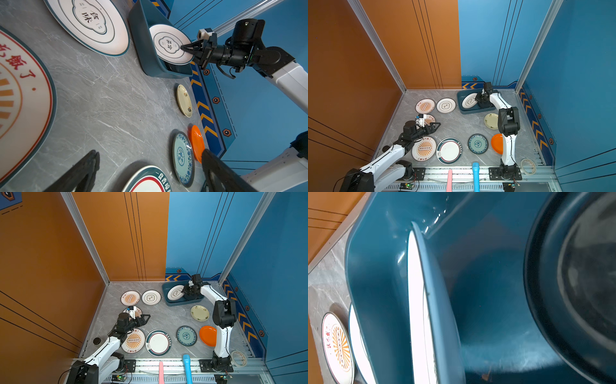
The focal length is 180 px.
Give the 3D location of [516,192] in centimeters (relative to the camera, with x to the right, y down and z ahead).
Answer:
(4.5, -7.5, 15.4)

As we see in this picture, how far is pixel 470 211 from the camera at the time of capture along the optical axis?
182 mm

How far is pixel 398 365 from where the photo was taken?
226 millimetres

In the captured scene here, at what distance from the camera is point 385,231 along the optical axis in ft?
0.675

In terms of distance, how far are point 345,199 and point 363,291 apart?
0.754 ft

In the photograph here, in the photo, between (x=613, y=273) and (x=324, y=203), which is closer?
(x=613, y=273)

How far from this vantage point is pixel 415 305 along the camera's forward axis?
7.64 inches

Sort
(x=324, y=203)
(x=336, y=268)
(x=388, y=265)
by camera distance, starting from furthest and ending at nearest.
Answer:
1. (x=336, y=268)
2. (x=324, y=203)
3. (x=388, y=265)

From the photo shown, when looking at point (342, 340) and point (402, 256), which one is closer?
point (402, 256)

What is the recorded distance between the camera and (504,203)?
6.37 inches

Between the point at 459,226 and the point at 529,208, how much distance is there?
0.071 meters

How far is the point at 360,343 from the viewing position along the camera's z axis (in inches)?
14.75

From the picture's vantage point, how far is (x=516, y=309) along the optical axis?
0.545 ft

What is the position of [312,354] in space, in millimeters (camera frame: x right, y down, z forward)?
(-504, 209, 613)

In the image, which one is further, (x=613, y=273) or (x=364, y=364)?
(x=364, y=364)

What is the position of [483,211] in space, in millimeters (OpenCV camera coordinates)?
(20, -68, 174)

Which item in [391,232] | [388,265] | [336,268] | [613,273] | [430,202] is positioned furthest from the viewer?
[336,268]

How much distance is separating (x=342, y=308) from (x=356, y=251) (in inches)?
11.01

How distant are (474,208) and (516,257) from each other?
62mm

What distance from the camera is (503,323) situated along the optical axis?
17.5 centimetres

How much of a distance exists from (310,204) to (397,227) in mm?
259

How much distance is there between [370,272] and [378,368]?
11.0 centimetres

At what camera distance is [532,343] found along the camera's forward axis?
0.158m
